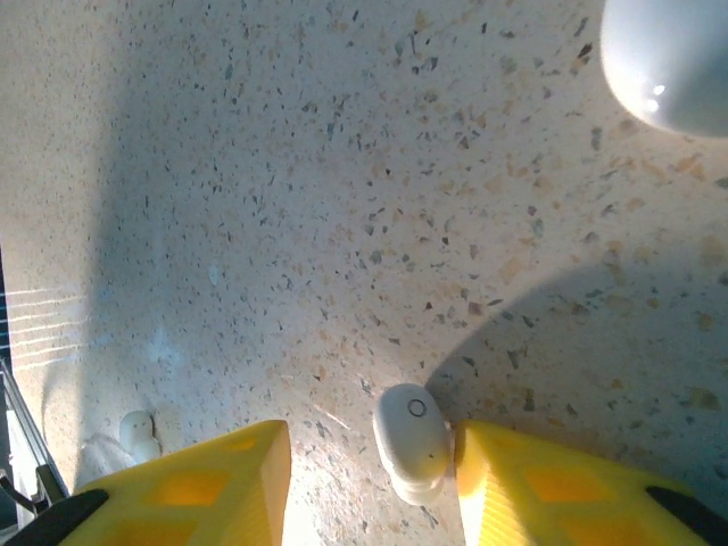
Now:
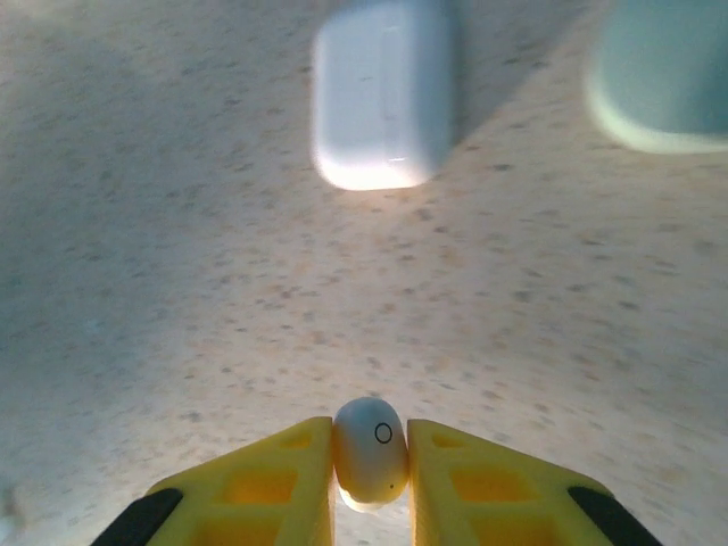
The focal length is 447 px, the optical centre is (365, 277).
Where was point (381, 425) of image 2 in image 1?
moved
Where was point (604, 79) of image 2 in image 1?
out of view
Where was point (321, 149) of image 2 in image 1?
[631, 26]
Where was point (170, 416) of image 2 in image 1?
[292, 415]
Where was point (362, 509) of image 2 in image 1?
moved
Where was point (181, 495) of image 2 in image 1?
on the gripper
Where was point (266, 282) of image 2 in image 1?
[443, 278]
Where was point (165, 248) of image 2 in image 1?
[297, 190]
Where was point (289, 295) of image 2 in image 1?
[481, 310]
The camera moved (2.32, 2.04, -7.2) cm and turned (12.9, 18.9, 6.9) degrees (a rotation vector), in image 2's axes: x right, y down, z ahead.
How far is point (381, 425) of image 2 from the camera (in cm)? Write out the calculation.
In image 1: it moved, so can't triangulate
Depth ~ 8.9 cm
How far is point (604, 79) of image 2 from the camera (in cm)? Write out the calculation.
In image 1: out of view, so can't triangulate
Depth ~ 10.3 cm
